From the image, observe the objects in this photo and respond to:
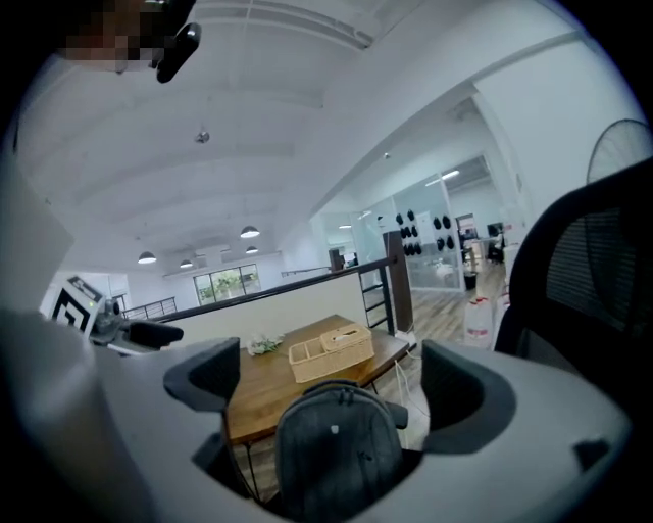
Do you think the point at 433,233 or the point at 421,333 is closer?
the point at 421,333

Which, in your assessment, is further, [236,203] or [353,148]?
[236,203]

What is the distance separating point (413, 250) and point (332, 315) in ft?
9.98

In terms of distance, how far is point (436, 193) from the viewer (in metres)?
2.55

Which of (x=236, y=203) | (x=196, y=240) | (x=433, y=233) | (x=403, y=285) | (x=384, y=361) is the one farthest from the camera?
(x=196, y=240)

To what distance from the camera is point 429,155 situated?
2.37m

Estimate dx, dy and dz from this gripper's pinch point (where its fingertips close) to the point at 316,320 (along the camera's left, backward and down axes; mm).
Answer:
(73, -914, 337)

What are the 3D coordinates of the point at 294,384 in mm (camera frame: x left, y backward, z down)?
(120, -456, 428)

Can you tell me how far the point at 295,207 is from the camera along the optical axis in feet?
12.02

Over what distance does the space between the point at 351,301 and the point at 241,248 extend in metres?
5.21

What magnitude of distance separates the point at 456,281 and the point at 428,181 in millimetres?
2124

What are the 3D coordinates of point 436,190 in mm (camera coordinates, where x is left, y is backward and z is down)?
(-2141, -2531, -1450)

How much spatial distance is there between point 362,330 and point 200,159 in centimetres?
393.1

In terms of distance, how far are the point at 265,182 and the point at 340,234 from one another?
8.525 ft

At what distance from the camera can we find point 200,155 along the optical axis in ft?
6.95

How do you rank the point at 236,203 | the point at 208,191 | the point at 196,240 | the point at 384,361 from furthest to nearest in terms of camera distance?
the point at 196,240, the point at 236,203, the point at 208,191, the point at 384,361

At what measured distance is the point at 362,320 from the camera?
119.3cm

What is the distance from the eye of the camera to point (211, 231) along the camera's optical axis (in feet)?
15.75

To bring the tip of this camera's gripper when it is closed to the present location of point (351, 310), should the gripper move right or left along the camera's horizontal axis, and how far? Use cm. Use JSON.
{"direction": "right", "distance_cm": 18.5}

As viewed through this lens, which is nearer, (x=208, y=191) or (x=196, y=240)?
(x=208, y=191)

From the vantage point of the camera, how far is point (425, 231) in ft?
9.64

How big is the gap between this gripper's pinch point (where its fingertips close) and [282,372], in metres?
0.61

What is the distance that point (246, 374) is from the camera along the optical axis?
20.98 inches

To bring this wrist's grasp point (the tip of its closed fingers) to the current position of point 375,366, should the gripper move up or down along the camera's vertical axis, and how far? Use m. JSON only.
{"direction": "down", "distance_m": 0.313}

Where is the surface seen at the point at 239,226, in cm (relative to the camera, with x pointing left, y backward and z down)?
(325.5, -509.2, -135.8)

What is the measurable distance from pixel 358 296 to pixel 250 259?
16.216 feet

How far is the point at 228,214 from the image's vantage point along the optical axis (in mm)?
4600
